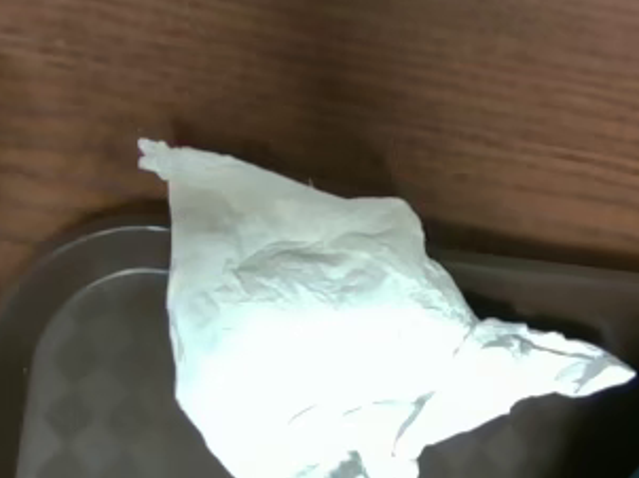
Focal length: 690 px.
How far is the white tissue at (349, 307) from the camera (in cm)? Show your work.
Real span: about 9.5 cm
Endpoints: (229, 470), (415, 219)
Span in the image = sqrt((415 - 229)^2 + (470 - 219)^2) = 312 px
Distance from the camera = focal length * real span / span in the image = 690 * 9.5 / 312 = 21.0 cm
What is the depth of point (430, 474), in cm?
22.5
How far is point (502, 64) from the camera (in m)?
0.252
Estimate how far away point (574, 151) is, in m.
0.252
